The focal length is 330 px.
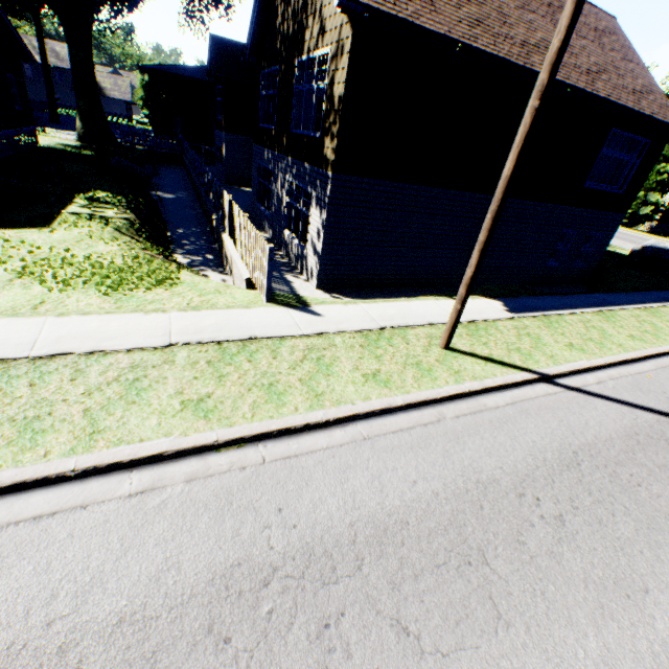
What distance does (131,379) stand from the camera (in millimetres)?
4504

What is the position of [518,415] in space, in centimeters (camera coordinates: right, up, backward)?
(297, -130, -538)

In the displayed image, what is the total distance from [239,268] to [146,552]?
280 inches

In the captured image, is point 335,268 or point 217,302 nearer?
point 217,302

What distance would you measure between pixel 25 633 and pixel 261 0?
18.6m

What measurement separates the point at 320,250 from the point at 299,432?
7.19m

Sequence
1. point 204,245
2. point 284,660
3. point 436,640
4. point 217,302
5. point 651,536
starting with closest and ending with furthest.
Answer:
point 284,660 < point 436,640 < point 651,536 < point 217,302 < point 204,245

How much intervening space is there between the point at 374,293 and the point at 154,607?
10045 millimetres

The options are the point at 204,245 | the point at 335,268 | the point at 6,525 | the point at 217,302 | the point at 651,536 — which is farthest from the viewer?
the point at 204,245

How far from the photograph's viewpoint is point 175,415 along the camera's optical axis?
13.4 ft

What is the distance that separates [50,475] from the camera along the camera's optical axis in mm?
3238

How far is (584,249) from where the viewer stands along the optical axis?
15.7 m

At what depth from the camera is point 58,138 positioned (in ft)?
85.8

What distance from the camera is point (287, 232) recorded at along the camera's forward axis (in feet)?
43.4

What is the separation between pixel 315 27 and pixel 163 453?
461 inches

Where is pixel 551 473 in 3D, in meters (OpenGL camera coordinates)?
(2.87, -1.83, -4.42)

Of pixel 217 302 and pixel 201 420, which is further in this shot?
pixel 217 302

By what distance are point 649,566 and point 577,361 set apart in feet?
14.7

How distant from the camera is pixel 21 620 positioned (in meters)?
2.40

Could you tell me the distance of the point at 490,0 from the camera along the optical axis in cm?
1044

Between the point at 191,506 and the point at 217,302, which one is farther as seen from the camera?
the point at 217,302

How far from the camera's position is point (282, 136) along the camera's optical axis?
42.0 feet

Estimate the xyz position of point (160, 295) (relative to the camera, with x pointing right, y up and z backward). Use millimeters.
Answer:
(-3595, 810, -6910)
